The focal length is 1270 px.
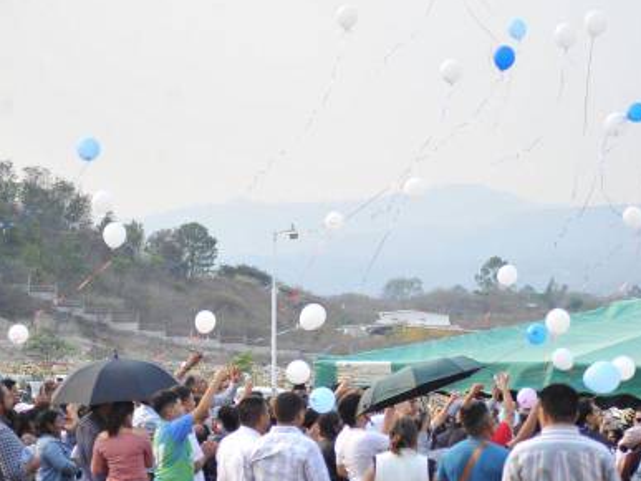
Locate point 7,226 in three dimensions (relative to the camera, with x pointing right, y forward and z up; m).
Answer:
(-15.34, 62.86, 0.68)

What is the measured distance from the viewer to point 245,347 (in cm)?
7138

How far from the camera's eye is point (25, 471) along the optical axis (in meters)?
7.34

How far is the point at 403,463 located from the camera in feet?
20.6

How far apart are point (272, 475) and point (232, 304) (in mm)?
73646

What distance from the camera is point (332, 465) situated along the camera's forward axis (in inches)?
349

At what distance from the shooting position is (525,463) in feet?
16.0

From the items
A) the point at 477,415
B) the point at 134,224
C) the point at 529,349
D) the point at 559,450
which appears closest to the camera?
the point at 559,450

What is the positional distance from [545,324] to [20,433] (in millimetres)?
5186

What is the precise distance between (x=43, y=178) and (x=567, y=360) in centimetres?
6568

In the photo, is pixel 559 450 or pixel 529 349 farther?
pixel 529 349

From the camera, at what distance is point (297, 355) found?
69.9 meters

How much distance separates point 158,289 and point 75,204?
8.69m

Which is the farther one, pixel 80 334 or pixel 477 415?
pixel 80 334

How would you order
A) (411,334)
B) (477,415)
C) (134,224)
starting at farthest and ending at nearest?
(134,224) → (411,334) → (477,415)

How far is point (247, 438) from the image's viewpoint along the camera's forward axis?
7133 mm

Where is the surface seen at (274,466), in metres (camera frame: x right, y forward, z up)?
(-0.24, 6.63, -1.18)

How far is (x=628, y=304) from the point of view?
48.8 ft

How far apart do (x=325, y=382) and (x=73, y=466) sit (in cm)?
746

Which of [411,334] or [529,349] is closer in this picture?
[529,349]

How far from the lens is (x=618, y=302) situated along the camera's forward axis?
49.2 ft

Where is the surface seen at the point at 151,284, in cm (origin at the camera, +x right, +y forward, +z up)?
(-1023, 7726, -267)

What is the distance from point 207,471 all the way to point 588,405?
297 cm
